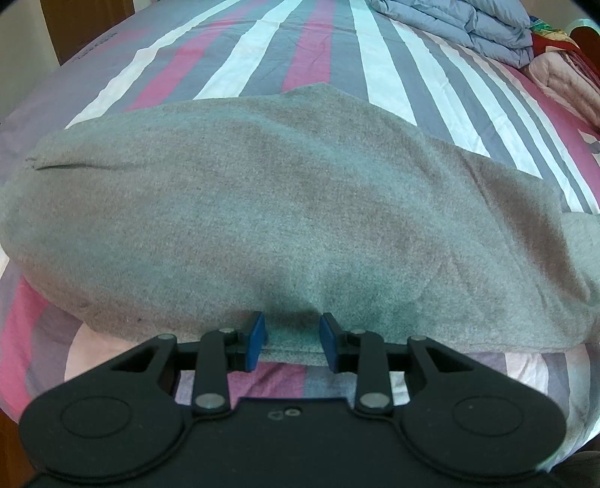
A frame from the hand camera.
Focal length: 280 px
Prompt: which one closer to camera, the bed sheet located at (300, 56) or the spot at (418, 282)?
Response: The spot at (418, 282).

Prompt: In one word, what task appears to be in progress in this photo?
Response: Folding

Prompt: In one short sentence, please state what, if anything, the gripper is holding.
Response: The gripper is open and is not holding anything.

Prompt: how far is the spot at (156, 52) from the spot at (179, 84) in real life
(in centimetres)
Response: 18.0 cm.

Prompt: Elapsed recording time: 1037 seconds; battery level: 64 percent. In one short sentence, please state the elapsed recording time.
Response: The elapsed recording time is 1037 seconds.

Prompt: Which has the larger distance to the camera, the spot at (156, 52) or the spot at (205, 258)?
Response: The spot at (156, 52).

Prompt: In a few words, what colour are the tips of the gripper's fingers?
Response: Blue

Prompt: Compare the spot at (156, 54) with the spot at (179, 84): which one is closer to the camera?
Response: The spot at (179, 84).

